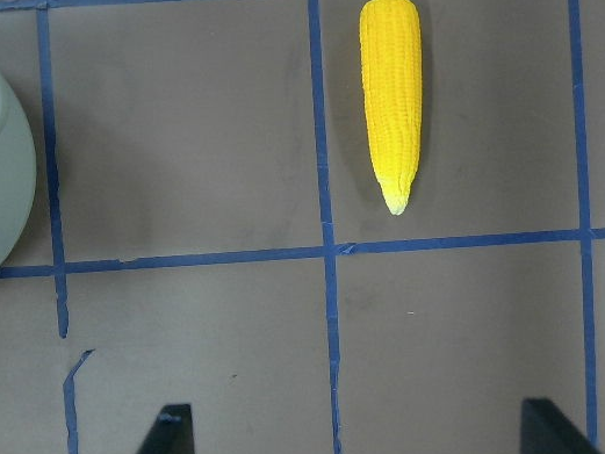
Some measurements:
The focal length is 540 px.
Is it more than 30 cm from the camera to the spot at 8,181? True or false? True.
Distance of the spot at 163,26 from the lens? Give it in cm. Around 48.1 cm.
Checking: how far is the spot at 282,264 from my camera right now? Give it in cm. Around 49.1 cm.
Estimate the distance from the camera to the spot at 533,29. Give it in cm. Around 48.0 cm.
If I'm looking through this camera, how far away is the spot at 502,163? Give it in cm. Around 48.6 cm.
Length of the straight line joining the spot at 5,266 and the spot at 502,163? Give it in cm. Around 45.9 cm.
